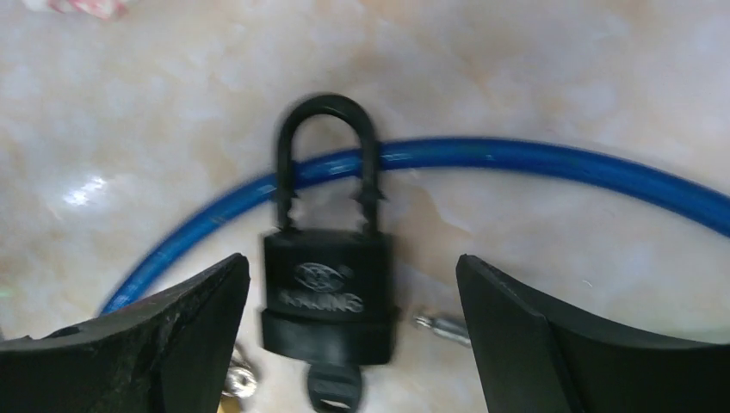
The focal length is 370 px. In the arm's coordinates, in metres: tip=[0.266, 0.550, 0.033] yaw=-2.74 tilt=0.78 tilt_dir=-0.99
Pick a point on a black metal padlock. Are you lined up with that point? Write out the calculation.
Black metal padlock: pixel (327, 293)
Where the gripper would land if it went straight down: (355, 260)
Error right in the picture ~ -0.007 m
Error up in the picture ~ -0.009 m
Picture right, in the arm's axes = (cos(yaw), sin(yaw)) = (cos(-2.74), sin(-2.74)) = (-0.920, -0.391)
Picture up, in the arm's axes = (-sin(yaw), cos(yaw)) = (0.391, -0.920)
Move = error right * picture right + error up * picture up = -0.007 * (-0.920, -0.391) + (-0.009) * (0.391, -0.920) = (0.003, 0.011) m
New position = tip + move = (0.266, 0.550) + (0.003, 0.011) = (0.269, 0.561) m
Distance to move = sqrt(0.003**2 + 0.011**2) = 0.011 m
Lined up (within 0.02 m)? 0.011 < 0.02, so yes
